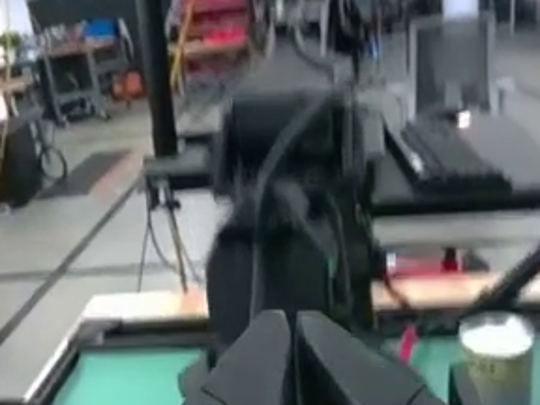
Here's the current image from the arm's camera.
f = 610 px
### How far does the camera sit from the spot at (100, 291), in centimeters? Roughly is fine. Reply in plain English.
From the viewpoint of this photo, the spot at (100, 291) is 302 centimeters away.

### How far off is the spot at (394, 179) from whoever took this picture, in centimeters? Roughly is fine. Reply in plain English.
The spot at (394, 179) has a depth from the camera of 120 centimeters.

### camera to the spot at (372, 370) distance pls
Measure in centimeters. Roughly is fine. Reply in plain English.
The spot at (372, 370) is at a depth of 8 centimeters.

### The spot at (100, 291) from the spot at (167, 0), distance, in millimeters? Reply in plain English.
Measured point to point, the spot at (100, 291) and the spot at (167, 0) are 2134 millimeters apart.

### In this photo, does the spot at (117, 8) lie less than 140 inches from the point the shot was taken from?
No

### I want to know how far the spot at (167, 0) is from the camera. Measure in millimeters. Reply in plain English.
The distance between the lens and the spot at (167, 0) is 1177 millimeters.

